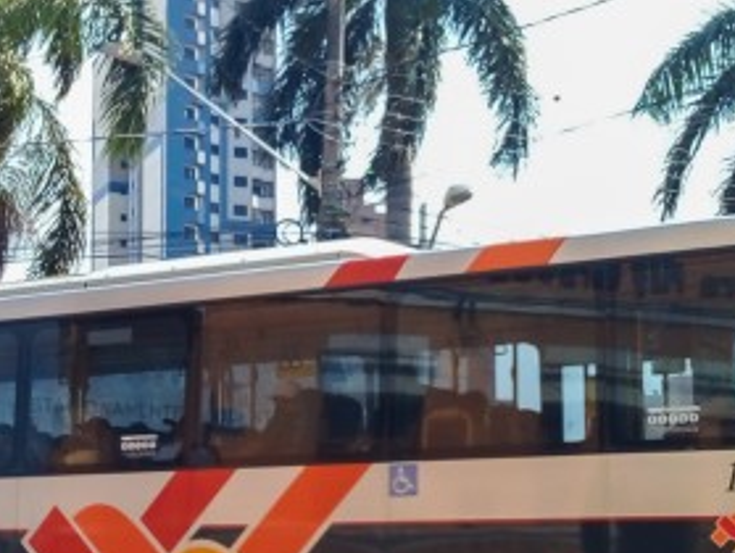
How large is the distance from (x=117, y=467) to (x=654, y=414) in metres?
4.12

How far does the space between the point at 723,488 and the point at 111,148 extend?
15066 mm

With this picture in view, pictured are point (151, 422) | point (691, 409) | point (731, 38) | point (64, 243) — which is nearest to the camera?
point (691, 409)

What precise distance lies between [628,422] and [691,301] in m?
0.83

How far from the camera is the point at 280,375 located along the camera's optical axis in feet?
43.5

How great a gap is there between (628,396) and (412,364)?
5.12ft

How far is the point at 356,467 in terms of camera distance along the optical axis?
12.8m

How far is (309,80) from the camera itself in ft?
109

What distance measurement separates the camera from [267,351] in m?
13.3

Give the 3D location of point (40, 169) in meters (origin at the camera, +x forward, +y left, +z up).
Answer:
(24.82, 4.19, 1.37)

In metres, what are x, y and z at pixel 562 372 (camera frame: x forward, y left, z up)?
(12.11, -1.21, -0.60)

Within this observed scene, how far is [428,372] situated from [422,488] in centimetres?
76

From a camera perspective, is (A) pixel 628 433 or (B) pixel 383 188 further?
(B) pixel 383 188

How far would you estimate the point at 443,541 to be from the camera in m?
12.4

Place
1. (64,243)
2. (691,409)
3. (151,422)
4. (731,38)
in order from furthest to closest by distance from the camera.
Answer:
1. (731,38)
2. (64,243)
3. (151,422)
4. (691,409)

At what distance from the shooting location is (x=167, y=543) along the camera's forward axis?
44.3 feet

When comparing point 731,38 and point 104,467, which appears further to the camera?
point 731,38

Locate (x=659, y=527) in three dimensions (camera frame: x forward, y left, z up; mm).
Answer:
(11618, -1752, -1508)

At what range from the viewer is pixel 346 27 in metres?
33.3

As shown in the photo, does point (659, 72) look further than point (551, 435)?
Yes

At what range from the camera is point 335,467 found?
1289 centimetres

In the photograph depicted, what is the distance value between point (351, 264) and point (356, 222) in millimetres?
18322

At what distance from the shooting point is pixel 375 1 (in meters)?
33.4
